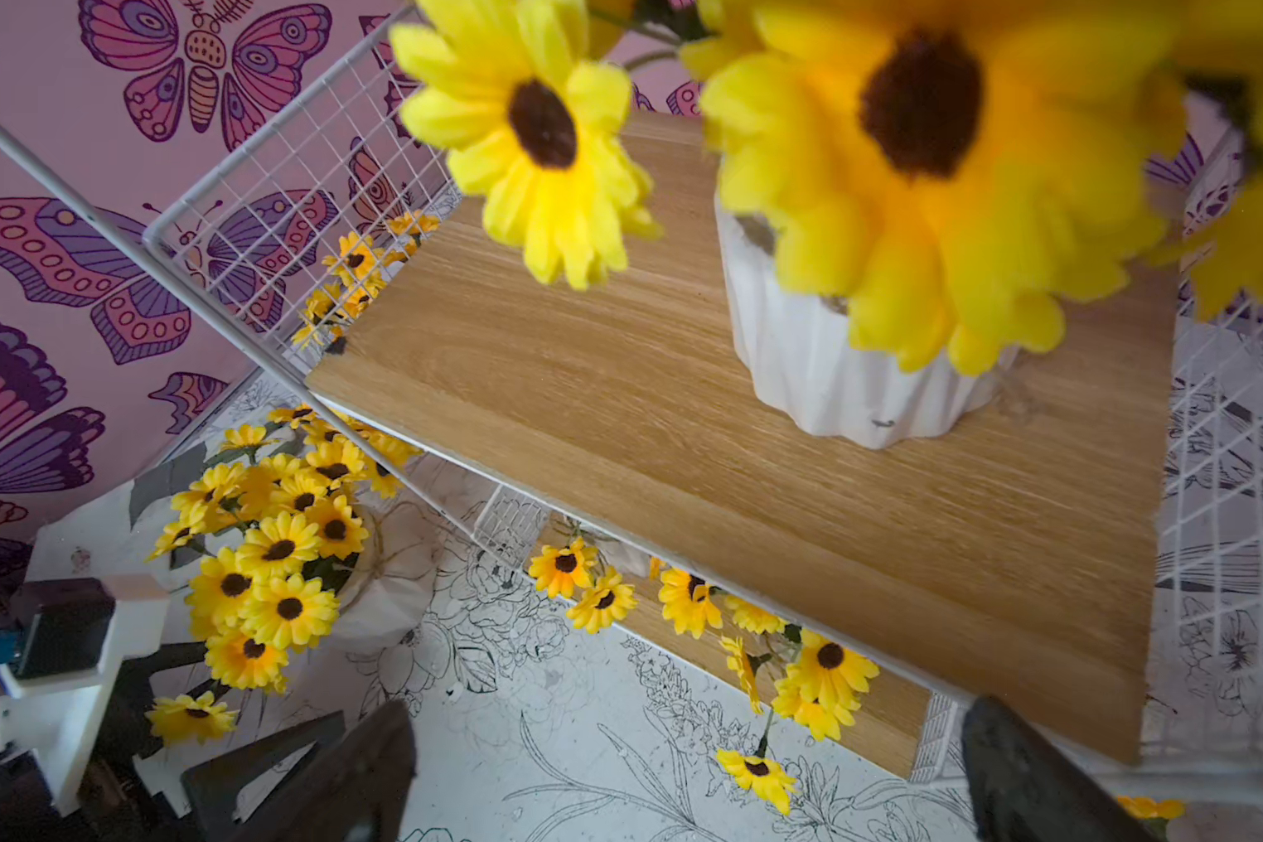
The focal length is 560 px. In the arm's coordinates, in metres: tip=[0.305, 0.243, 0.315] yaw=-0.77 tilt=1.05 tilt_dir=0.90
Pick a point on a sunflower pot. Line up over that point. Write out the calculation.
Sunflower pot: at (846, 394)
Going straight down, the gripper lands at: (770, 787)
Offset right in the image ~ 0.039 m
Offset up in the image ~ 0.079 m
Image right, in the arm's axes = (cos(yaw), sin(yaw)) = (cos(-0.77), sin(-0.77)) = (0.718, -0.696)
Image up, in the arm's axes = (-sin(yaw), cos(yaw)) = (0.696, 0.718)
Move = offset right * image right + offset up * image up = 0.039 * (0.718, -0.696) + 0.079 * (0.696, 0.718) = (0.083, 0.030) m
Goal = tip + move = (0.305, 0.243) + (0.083, 0.030) = (0.388, 0.273) m
Length of the move = sqrt(0.083**2 + 0.030**2) = 0.088 m
Lined up before the move (within 0.02 m)? 0.088 >= 0.02, so no
